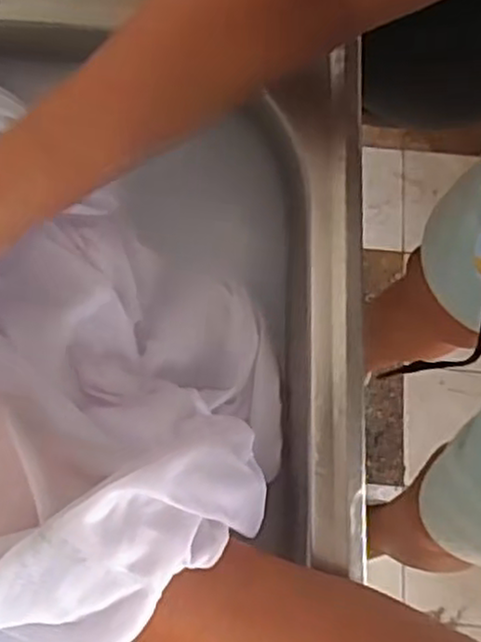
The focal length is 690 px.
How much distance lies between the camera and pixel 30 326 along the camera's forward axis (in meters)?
0.375

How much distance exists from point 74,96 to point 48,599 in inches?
7.86

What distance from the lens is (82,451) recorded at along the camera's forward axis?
0.306 metres

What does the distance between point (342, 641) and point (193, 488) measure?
8.6 centimetres

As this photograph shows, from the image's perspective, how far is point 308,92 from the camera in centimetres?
39.3

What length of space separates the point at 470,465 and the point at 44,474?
0.435 metres

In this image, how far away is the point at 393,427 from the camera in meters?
1.211

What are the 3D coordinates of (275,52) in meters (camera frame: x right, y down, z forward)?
(0.015, -0.124, 0.319)

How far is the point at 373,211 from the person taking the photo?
1291 mm

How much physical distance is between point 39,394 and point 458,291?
0.478m

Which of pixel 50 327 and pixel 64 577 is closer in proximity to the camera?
pixel 64 577

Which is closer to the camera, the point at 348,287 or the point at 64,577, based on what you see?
the point at 64,577

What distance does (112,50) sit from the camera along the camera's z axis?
11.18 inches

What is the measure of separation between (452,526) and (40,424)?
0.470 m

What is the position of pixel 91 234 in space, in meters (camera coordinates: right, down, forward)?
(-0.086, -0.049, 0.387)

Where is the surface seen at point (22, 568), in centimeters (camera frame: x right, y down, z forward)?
(-8.0, 9.1, 25.1)

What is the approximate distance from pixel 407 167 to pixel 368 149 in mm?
79

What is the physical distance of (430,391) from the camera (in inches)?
48.47

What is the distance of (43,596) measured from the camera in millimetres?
255

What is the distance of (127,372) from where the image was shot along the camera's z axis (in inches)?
14.70
